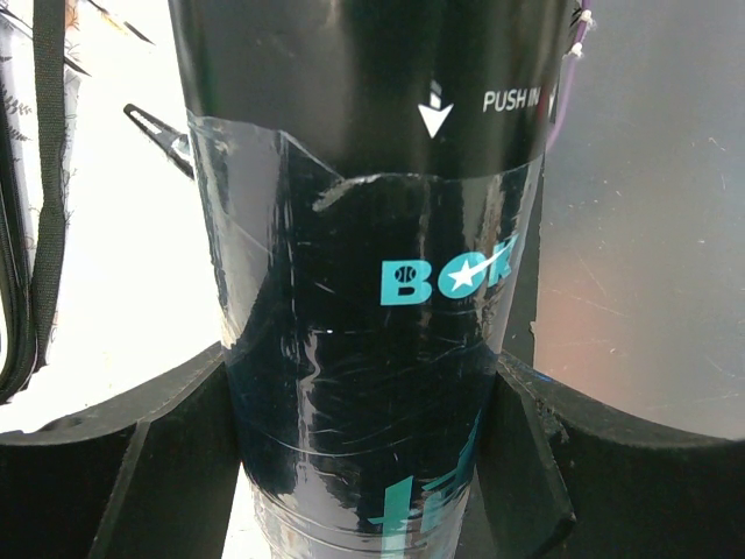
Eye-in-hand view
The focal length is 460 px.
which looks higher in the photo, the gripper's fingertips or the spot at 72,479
The gripper's fingertips are higher in the photo.
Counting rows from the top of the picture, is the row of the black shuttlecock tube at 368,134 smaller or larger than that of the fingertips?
The row number is smaller for the black shuttlecock tube at 368,134.
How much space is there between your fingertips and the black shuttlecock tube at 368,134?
9.8 centimeters away.
